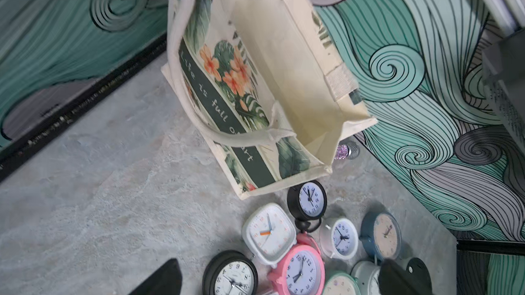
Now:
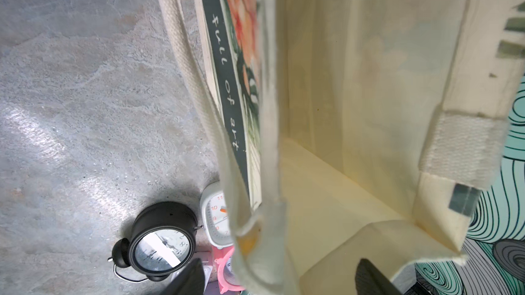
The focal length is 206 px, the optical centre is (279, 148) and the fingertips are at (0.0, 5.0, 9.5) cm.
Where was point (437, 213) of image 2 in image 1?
[353, 110]
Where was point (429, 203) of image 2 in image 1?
[348, 110]
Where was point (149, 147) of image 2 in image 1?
[193, 215]
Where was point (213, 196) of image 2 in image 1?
[250, 225]
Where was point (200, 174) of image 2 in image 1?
[234, 220]
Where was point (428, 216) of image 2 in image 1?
[351, 112]
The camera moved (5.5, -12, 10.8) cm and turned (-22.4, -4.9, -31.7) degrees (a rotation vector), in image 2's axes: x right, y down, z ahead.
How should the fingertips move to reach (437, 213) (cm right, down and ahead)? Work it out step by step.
In image 1: (353, 110)
Lens distortion: small
Without the rotation = (353, 110) rotated by (22.4, 4.9, 31.7) degrees = (418, 78)
Shift in y = 78 - 213 = -135 px
Pixels from centre = 78 - 148 = -70 px
Depth = (focal length * move down - pixels from centre * move ahead) / shift = (206 * (-12) - (-70) * 10.8) / (-135) = (-2472 - (-756)) / (-135) = -1716 / (-135) = 12.7 cm
Right of the camera ≈ 9.7 cm
Down from the camera ≈ 3.7 cm
From the fingertips = (right, down, depth) - fingertips = (9.7, 3.7, 12.7) - (0.0, 5.0, 9.5) = (9.7, -1.3, 3.2) cm
Between the fingers? no
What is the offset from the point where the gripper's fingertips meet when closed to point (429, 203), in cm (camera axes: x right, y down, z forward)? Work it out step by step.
In image 1: (348, 110)
Lens distortion: small
Without the rotation = (348, 110) rotated by (22.4, 4.9, 31.7) degrees = (413, 75)
Shift in y = 75 - 203 = -128 px
Pixels from centre = 75 - 148 = -73 px
Depth = (focal length * move down - pixels from centre * move ahead) / shift = (206 * (-12) - (-73) * 10.8) / (-128) = (-2472 - (-788.4)) / (-128) = -1683.6 / (-128) = 13.2 cm
Right of the camera ≈ 9.7 cm
Down from the camera ≈ 3.3 cm
From the fingertips = (right, down, depth) - fingertips = (9.7, 3.3, 13.2) - (0.0, 5.0, 9.5) = (9.7, -1.7, 3.7) cm
Between the fingers? no
